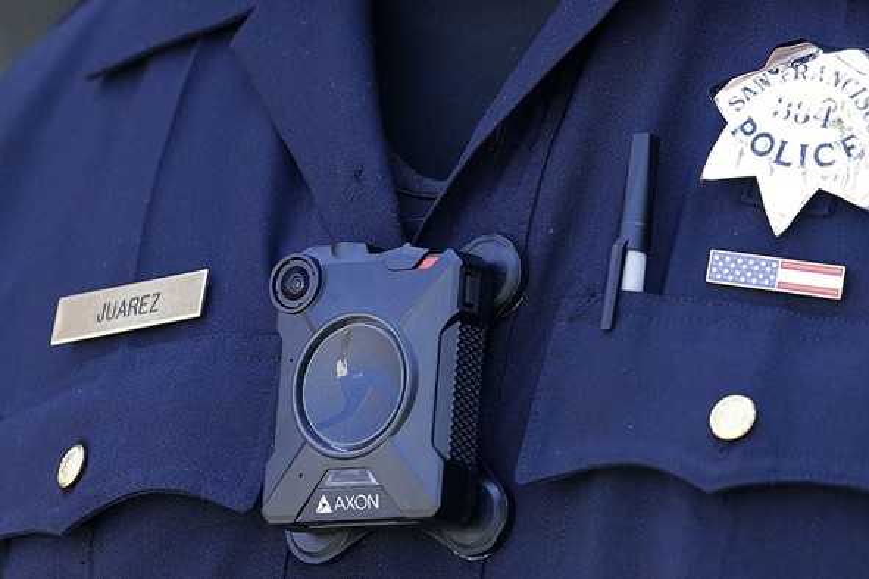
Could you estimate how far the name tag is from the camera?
86.2 cm
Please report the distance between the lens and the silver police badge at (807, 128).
75.2 cm
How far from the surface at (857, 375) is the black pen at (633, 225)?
9.0 cm
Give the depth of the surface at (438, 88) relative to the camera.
88.3 cm
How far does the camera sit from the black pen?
75.7 cm
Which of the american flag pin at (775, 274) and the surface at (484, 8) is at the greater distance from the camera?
the surface at (484, 8)
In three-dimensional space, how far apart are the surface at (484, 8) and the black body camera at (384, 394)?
19.7 cm
